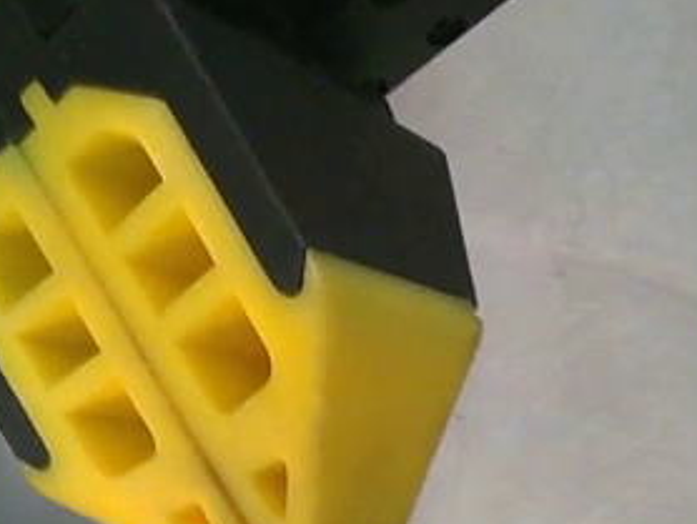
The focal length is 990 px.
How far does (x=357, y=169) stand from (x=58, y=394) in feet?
0.146

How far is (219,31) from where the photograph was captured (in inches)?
4.45

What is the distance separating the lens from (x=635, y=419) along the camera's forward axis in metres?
0.310

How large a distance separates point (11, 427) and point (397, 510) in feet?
0.161

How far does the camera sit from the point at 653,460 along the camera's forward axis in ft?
0.974

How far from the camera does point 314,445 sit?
10.3 centimetres

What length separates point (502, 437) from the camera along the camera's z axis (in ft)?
1.099

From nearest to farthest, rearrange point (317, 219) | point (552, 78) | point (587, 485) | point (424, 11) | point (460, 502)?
point (317, 219)
point (424, 11)
point (587, 485)
point (460, 502)
point (552, 78)

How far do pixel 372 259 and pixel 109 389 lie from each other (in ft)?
0.115

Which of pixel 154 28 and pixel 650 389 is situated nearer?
pixel 154 28

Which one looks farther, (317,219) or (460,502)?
(460,502)

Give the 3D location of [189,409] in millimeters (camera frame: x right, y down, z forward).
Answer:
(-18, 17, 110)

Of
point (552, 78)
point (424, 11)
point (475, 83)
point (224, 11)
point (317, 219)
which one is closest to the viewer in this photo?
point (317, 219)

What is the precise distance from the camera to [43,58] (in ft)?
0.377

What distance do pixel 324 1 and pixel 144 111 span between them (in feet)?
0.149

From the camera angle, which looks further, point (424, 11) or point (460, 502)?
point (460, 502)

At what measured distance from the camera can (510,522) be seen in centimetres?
31.1

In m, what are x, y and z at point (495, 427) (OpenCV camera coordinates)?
(0.051, 0.058, 0.339)

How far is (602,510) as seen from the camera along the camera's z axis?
0.295 metres

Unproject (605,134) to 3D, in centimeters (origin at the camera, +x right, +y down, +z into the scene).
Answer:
(10.5, -5.1, 40.2)

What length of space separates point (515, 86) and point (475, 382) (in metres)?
0.161

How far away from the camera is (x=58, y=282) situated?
116mm

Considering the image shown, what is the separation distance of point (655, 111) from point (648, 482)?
165mm
